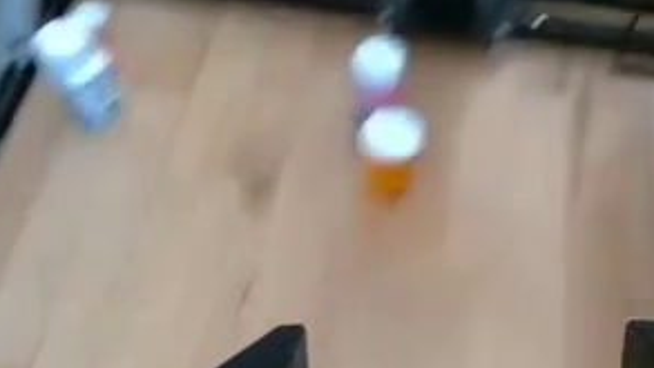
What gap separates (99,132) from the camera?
638mm

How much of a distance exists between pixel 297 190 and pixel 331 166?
0.118 ft

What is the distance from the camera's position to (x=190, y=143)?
62.8cm

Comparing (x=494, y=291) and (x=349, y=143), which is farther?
(x=349, y=143)

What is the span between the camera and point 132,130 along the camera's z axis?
0.64m

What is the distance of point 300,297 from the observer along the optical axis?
0.55m

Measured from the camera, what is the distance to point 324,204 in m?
0.59

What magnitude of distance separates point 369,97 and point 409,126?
50mm

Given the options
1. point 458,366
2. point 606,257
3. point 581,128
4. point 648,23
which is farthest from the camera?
point 648,23

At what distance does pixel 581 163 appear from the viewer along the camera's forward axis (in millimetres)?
601

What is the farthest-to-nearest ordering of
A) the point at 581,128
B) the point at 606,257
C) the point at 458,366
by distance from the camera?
the point at 581,128
the point at 606,257
the point at 458,366

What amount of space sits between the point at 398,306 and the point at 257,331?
0.350ft

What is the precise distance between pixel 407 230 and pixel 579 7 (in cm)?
29.8

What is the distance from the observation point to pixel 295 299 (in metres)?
0.55

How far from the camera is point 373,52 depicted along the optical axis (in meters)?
0.57

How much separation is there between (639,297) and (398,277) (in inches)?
7.45

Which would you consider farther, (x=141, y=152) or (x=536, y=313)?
(x=141, y=152)

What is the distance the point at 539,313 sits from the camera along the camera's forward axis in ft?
1.74

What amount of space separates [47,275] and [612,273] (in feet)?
1.44

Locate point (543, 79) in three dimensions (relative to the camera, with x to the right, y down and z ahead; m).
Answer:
(0.200, -0.096, 0.652)

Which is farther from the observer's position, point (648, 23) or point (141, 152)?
point (648, 23)

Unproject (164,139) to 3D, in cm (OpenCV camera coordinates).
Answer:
(-13.6, -3.7, 63.2)

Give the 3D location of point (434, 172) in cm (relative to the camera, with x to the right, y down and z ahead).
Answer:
(9.1, -0.9, 60.3)
